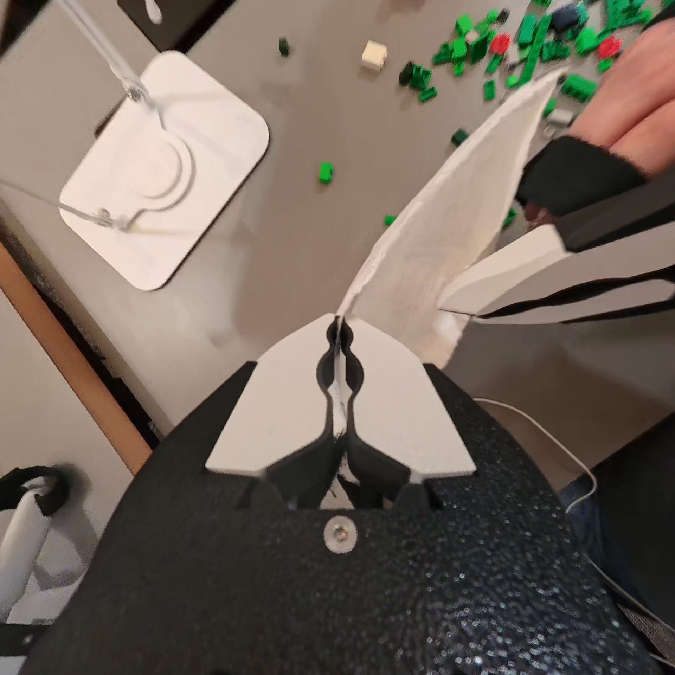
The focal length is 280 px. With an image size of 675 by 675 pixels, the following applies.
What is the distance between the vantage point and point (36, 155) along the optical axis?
1.099 ft

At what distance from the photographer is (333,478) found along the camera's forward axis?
0.284 metres

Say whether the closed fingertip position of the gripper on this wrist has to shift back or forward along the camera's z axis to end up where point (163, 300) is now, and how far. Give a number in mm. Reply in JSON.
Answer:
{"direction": "forward", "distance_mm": 169}

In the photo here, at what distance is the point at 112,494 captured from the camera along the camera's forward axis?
265 mm

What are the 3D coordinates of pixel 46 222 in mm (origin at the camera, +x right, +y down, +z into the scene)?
(-342, -136, 333)

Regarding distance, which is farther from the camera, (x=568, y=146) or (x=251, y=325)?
(x=251, y=325)

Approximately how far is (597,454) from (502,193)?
0.867 ft

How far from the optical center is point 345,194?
0.936ft

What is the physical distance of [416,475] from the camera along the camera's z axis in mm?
63

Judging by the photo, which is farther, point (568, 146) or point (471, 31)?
point (471, 31)

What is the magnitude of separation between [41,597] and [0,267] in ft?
1.034

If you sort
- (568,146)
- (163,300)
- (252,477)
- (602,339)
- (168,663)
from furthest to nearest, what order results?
(163,300) > (602,339) > (568,146) > (252,477) > (168,663)

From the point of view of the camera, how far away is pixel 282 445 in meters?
0.069

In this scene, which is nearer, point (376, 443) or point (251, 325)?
point (376, 443)

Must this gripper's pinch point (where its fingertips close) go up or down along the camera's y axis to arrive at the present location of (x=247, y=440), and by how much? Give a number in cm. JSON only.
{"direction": "down", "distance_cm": 3.5}

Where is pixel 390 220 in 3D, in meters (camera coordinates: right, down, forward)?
(0.051, -0.113, 0.275)

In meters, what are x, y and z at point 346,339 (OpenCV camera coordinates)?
(0.004, 0.001, 0.116)

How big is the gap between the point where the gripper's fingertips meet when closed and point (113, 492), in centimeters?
28.7

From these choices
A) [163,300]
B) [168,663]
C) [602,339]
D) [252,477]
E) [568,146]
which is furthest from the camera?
[163,300]

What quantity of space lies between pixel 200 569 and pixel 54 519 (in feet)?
1.207

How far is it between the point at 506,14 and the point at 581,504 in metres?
0.504

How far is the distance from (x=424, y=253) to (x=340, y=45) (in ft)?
0.995

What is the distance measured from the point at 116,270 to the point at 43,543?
0.268 m

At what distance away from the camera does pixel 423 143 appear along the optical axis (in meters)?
0.275

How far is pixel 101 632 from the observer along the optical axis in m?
0.039

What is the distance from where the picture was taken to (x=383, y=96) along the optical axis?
0.918 feet

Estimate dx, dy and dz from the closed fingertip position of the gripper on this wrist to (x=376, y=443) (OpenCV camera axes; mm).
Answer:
(9, 35, -75)
